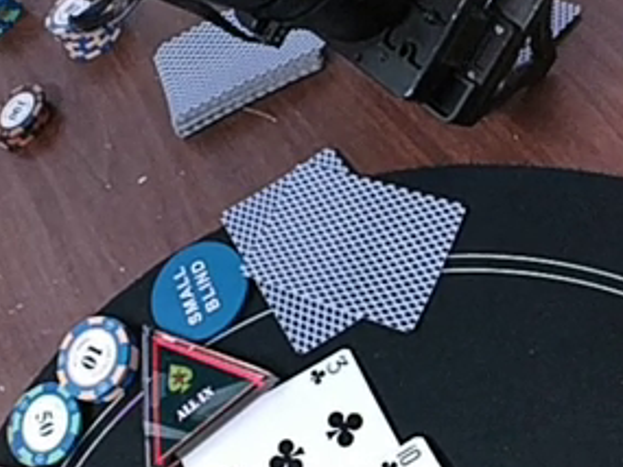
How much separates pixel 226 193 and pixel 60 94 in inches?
6.28

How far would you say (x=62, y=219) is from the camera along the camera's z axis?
393 mm

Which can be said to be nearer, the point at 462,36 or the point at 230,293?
the point at 462,36

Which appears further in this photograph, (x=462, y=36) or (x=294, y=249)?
(x=294, y=249)

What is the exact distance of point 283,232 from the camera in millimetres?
336

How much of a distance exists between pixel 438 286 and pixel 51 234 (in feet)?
0.70

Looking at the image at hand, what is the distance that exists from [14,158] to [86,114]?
0.178 ft

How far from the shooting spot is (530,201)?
0.31 m

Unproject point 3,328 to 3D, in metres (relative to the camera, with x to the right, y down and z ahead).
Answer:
(-0.164, 0.049, 0.370)

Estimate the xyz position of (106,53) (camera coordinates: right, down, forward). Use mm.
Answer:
(-132, -114, 451)

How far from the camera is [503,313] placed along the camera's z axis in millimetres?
285

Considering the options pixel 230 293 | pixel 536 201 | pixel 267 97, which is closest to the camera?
pixel 536 201

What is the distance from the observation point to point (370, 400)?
28.4 centimetres

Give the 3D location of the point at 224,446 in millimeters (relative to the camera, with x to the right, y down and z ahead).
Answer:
(-37, 87, 295)

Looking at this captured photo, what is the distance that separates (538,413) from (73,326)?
0.735 feet

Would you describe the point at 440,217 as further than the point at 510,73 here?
Yes

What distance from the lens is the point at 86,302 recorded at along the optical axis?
1.180 ft

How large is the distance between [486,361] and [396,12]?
138 mm

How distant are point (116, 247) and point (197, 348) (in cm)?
8.5

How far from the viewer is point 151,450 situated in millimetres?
298

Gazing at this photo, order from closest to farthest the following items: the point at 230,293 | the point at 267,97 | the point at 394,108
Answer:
the point at 230,293, the point at 394,108, the point at 267,97

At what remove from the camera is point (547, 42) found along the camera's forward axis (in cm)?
29.4

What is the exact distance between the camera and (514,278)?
0.954ft
